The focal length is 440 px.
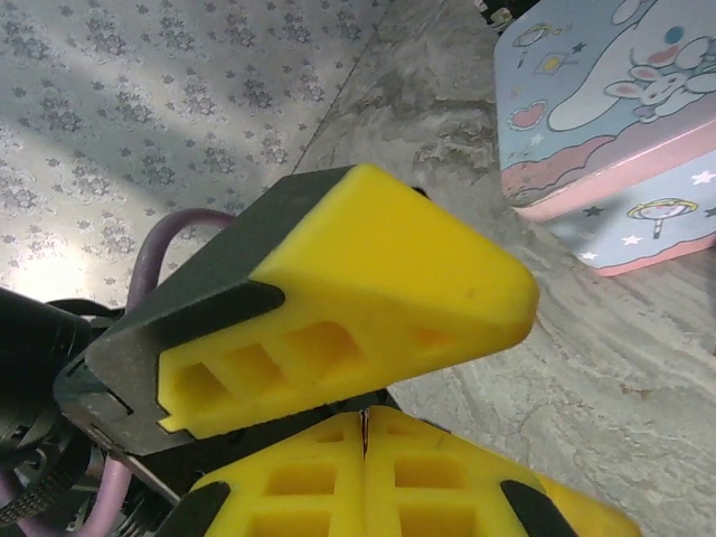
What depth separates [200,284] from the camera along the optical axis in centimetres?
6.6

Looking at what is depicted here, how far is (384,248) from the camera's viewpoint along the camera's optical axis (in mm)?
63

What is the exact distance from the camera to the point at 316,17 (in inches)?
26.29

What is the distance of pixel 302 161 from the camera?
25.69 inches

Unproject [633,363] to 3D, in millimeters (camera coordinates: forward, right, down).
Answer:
(187, 118, 41)

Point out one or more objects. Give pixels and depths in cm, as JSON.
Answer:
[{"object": "pastel cartoon tin", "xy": [615, 123], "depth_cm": 15.6}, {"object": "key", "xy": [363, 417], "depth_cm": 8.6}]

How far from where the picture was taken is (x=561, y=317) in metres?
0.222

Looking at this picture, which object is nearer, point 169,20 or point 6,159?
point 6,159

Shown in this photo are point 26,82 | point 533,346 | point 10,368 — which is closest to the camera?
point 10,368

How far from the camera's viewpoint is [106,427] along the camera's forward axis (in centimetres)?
8.0

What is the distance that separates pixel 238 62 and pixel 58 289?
0.412 m

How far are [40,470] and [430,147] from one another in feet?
1.149

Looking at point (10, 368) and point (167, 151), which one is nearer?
point (10, 368)

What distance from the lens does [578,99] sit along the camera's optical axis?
0.176 metres

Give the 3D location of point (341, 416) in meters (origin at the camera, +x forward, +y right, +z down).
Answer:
(0.087, -0.004, 0.029)

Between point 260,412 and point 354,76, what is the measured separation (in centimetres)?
66.0

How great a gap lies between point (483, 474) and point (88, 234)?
0.672 m

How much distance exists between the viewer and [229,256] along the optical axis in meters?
0.071
